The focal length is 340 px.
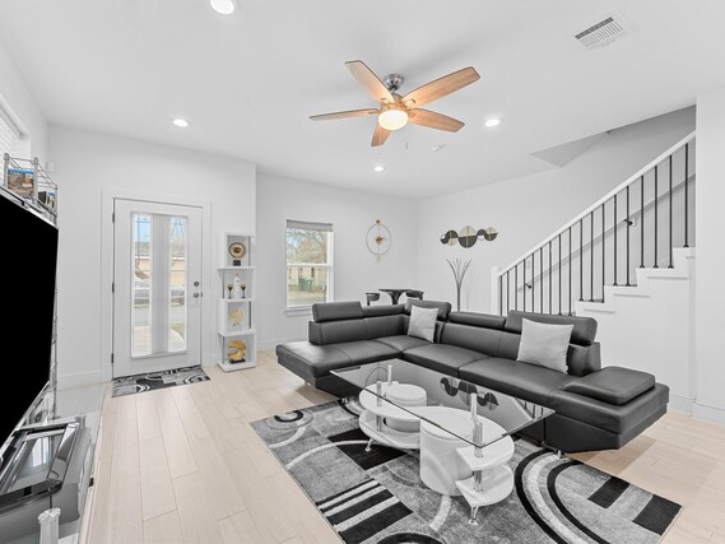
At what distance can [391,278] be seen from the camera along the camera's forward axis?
7.03 meters

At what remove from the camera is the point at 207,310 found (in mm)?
4366

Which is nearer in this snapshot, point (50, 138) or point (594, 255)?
point (50, 138)

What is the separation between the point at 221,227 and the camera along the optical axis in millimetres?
4490

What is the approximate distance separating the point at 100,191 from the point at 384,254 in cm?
467

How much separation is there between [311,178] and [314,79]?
3001mm

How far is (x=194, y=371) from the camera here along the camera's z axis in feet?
13.5

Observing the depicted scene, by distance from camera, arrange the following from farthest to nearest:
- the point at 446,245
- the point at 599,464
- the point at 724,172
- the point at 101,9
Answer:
the point at 446,245 → the point at 724,172 → the point at 599,464 → the point at 101,9

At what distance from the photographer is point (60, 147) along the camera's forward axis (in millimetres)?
3483

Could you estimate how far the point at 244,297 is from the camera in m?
4.65

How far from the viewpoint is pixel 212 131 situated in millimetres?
3678

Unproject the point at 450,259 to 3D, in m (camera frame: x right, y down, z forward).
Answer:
(1.70, -0.24, 6.78)

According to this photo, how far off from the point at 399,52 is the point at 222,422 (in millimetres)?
3150

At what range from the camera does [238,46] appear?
230 cm

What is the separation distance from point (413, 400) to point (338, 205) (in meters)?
4.46

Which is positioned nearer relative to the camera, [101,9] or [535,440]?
[101,9]

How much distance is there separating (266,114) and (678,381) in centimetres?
458

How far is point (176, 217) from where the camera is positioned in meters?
4.14

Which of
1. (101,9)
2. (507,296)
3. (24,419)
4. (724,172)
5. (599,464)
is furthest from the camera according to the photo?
(507,296)

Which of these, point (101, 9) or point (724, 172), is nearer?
point (101, 9)

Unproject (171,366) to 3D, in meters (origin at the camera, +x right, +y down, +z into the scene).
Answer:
(-2.36, 1.16, 4.12)

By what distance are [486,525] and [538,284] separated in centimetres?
429

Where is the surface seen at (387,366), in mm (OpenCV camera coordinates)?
(212, 817, 2975)
